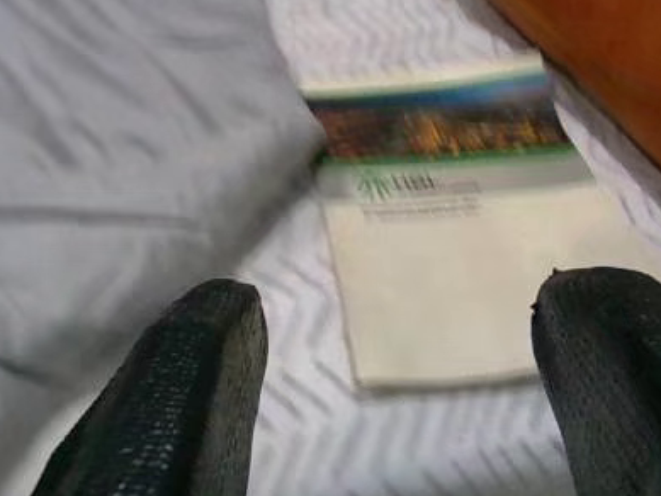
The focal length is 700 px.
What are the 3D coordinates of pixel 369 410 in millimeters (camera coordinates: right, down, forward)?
(22, 89, 374)

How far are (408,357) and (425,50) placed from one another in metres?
0.322

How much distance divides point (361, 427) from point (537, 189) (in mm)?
224

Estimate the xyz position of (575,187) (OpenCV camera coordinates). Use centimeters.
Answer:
(17.7, -4.4, 48.7)

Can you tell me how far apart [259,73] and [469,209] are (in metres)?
0.193

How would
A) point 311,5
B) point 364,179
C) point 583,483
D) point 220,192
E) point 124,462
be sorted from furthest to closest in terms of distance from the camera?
point 311,5, point 364,179, point 220,192, point 583,483, point 124,462

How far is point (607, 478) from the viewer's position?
0.256 feet

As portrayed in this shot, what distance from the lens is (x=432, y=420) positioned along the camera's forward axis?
374 millimetres

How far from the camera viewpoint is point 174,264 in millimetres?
372

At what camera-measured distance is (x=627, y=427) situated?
0.231ft

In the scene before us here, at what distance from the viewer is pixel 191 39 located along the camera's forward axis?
1.838 ft

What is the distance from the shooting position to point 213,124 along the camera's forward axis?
472 mm

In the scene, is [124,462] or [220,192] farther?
[220,192]

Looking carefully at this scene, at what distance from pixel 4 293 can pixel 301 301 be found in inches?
6.34

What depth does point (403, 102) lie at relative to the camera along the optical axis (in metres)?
0.542

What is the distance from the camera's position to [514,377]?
38.9cm

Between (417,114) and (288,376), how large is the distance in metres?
0.248

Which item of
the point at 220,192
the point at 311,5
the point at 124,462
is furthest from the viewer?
the point at 311,5

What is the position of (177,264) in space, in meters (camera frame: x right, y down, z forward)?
(-0.082, 0.009, 0.373)

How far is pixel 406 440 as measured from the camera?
14.52 inches

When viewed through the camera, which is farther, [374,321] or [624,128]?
[624,128]

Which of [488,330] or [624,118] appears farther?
[624,118]

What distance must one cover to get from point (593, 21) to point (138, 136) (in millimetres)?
343
